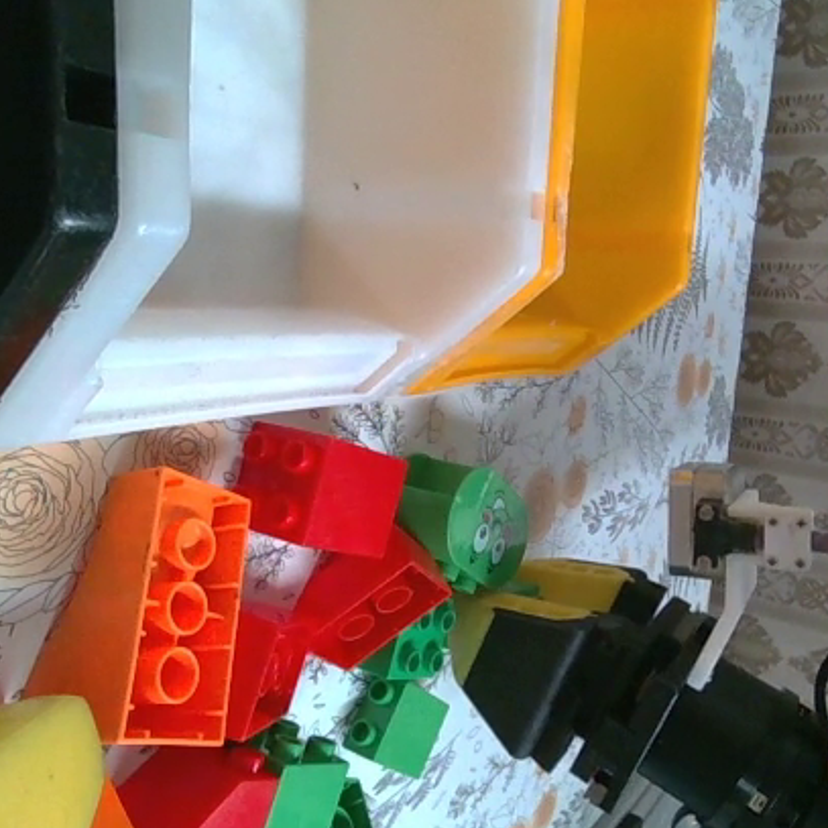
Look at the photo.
the yellow bin at 637,27 left/right from fingers: Right by 2.3 inches
Up/down to aim the jaws at the yellow bin at 637,27 (camera frame): Up
TCP advance needed to reach the yellow bin at 637,27: 10.4 inches
